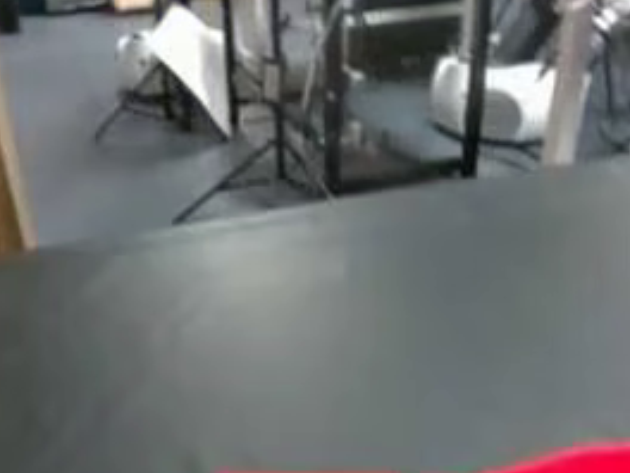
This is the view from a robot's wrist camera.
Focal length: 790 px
How far away from the viewer does point 471,175 sit? 2.67 m
How far away from the viewer does point 430,125 sit? 3.32 m
How far away from the viewer does point 10,8 sit? 5.54 m
